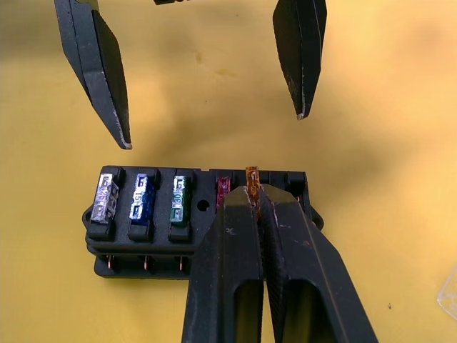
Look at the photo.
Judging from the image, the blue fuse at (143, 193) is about 2.1 centimeters long.
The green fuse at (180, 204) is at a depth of 12.0 centimeters.
